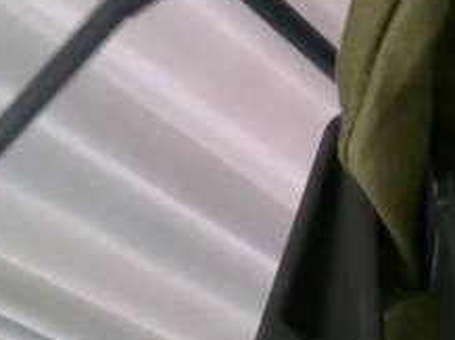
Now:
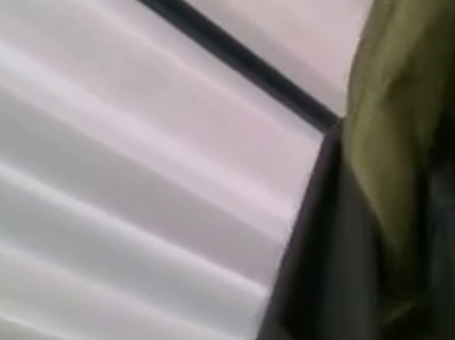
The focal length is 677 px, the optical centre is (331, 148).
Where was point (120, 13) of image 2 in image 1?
[237, 22]
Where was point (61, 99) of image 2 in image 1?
[173, 99]
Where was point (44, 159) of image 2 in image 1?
[151, 155]
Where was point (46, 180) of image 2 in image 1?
[151, 174]
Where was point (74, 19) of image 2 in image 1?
[193, 25]
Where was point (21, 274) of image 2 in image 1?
[119, 260]
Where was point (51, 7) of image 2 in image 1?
[173, 12]
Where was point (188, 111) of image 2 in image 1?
[292, 120]
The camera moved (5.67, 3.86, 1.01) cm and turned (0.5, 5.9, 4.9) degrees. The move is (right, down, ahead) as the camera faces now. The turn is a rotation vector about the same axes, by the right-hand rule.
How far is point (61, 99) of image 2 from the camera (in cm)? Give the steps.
In image 1: (173, 99)
Lens distortion: small
Corrected for the turn = (173, 99) rotated by (-0.5, -5.9, -4.9) degrees = (94, 121)
Shift in x = 94 − 61 = 33 px
Pixels from centre = 94 − 331 = -237 px
Depth = (focal length × move right − pixels from centre × move ahead) / shift = (677 × 5.67 − (-237) × 1.01) / 33 = (3838.59 − (-239.37)) / 33 = 4077.96 / 33 = 123.6 cm
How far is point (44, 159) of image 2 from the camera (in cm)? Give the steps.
In image 1: (151, 155)
Lens distortion: small
Corrected for the turn = (151, 155) rotated by (-0.5, -5.9, -4.9) degrees = (76, 180)
Shift in x = 76 − 44 = 32 px
Pixels from centre = 76 − 331 = -255 px
Depth = (focal length × move right − pixels from centre × move ahead) / shift = (677 × 5.67 − (-255) × 1.01) / 32 = (3838.59 − (-257.55)) / 32 = 4096.14 / 32 = 128.0 cm
